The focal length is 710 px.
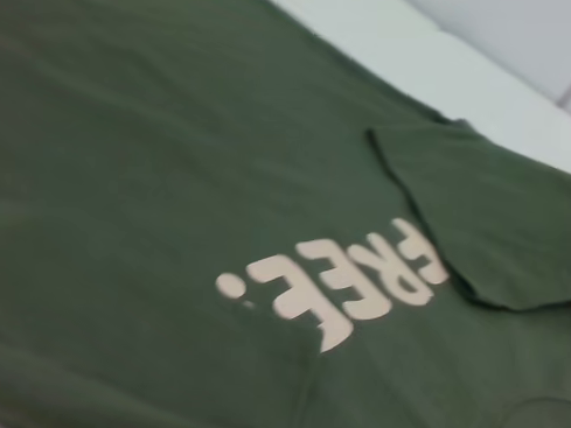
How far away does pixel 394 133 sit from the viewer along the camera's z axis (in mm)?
541

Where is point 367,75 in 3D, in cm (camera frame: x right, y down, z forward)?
(7.2, -12.3, 63.2)

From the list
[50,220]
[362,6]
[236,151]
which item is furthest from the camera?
[362,6]

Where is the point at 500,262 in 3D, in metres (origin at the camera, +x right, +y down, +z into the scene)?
(0.138, 0.032, 0.463)

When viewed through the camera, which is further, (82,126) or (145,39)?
(145,39)

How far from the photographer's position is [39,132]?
0.345m

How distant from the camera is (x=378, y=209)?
44.5cm

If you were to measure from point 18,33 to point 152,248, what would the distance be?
0.182 meters

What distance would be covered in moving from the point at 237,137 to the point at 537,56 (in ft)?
1.930

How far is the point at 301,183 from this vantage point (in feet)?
1.398

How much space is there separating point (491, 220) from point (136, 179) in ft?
0.871

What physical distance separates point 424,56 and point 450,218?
0.362 metres

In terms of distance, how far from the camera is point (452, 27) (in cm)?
95.3

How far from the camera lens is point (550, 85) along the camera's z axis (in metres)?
0.887

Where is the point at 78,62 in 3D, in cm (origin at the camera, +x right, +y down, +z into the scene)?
(-12.2, -9.0, 41.9)

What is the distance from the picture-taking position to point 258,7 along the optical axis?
0.656 m

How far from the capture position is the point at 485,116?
0.710m

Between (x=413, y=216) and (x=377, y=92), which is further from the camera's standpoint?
(x=377, y=92)

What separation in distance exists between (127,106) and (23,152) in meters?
0.085

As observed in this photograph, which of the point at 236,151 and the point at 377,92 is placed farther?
the point at 377,92

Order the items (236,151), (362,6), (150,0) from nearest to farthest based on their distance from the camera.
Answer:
(236,151)
(150,0)
(362,6)

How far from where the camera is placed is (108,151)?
358 mm

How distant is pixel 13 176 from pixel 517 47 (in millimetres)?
746
